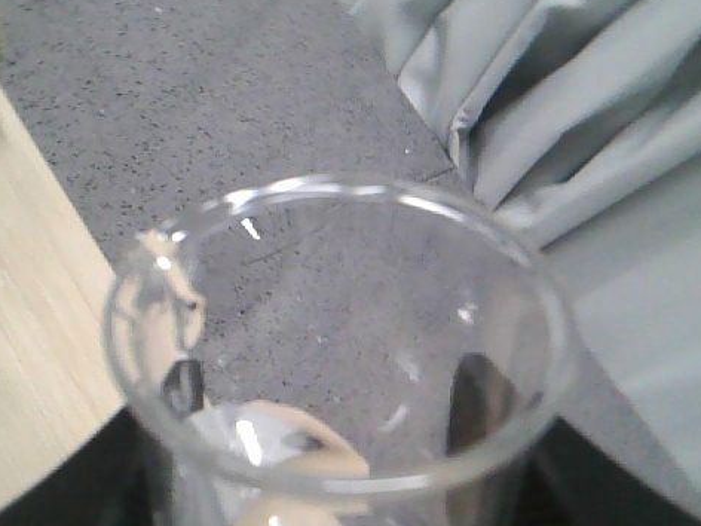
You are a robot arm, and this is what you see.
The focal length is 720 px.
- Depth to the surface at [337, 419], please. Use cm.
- 11.4 centimetres
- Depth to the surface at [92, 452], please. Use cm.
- 8.8 centimetres
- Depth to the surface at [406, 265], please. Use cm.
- 12.8 centimetres
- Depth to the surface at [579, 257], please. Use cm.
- 53.6 centimetres
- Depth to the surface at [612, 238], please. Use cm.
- 52.0 centimetres
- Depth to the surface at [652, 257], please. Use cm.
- 51.3 centimetres
